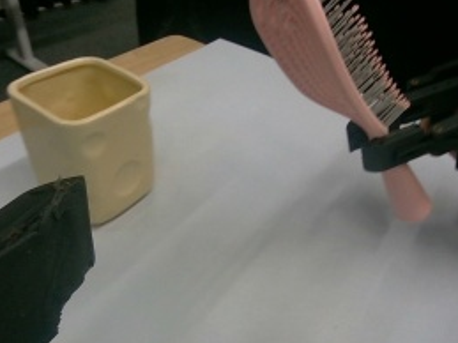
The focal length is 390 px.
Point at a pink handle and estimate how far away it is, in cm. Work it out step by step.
Position in the image: (409, 198)
Opposite edges: (391, 200), (423, 187)
Size in the image = sqrt((423 - 391)^2 + (200 - 187)^2) = 35 px
Actual size ≈ 2.5 cm
Depth = focal length * actual size / size in the image = 390 * 2.5 / 35 = 27.9 cm
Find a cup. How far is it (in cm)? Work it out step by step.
Position in the image: (80, 101)
Opposite edges: (69, 60), (118, 213)
Size in the image = sqrt((118 - 69)^2 + (213 - 60)^2) = 161 px
Actual size ≈ 13.3 cm
Depth = focal length * actual size / size in the image = 390 * 13.3 / 161 = 32.2 cm
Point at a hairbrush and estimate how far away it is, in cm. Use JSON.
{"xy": [310, 23], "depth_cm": 18.2}
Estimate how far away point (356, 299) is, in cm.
30.6
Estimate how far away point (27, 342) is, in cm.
6.7
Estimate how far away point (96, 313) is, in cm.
27.4
